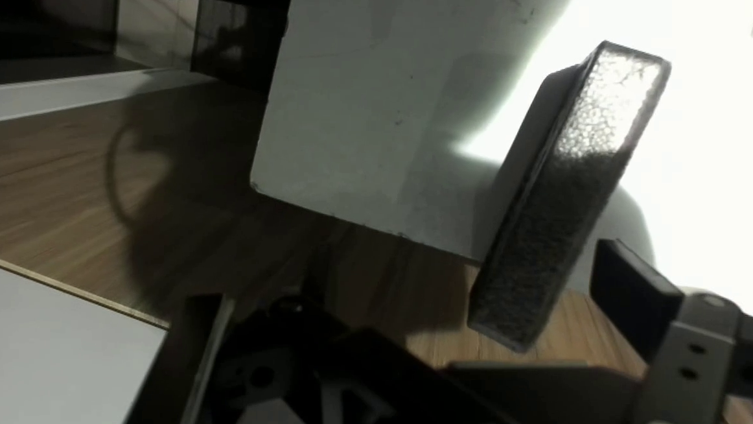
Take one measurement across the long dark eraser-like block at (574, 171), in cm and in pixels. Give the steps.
True span ≈ 13.4 cm
Opposite edges: (490, 337), (636, 50)
Span in pixels = sqrt((636 - 490)^2 + (337 - 50)^2) = 322 px
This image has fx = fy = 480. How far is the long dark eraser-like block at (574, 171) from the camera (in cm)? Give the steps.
Distance = focal length * true span / span in pixels = 480 * 13.4 / 322 = 20.0 cm
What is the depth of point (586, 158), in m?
0.195
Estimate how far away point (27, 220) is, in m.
0.457
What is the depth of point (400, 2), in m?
0.233
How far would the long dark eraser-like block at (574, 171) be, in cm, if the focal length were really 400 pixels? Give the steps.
Distance = focal length * true span / span in pixels = 400 * 13.4 / 322 = 16.6 cm
